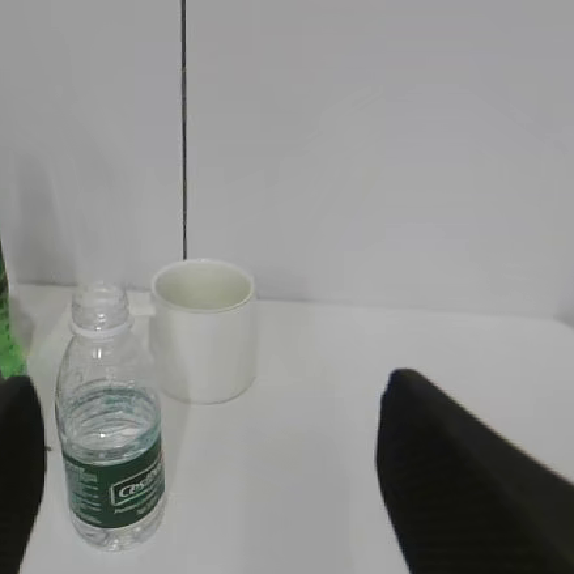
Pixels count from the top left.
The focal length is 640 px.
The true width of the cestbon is 54 mm.
